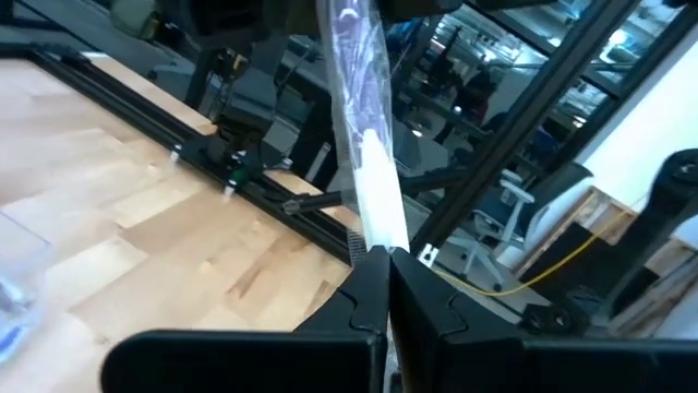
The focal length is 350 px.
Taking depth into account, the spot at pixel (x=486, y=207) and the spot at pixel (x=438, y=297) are 286.7 centimetres apart.
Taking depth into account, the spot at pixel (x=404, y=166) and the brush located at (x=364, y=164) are 85.4 centimetres apart.
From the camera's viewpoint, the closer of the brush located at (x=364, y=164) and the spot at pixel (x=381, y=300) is the spot at pixel (x=381, y=300).
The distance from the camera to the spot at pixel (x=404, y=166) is 95.6 centimetres.
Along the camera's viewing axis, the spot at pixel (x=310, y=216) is 61.8 centimetres out.
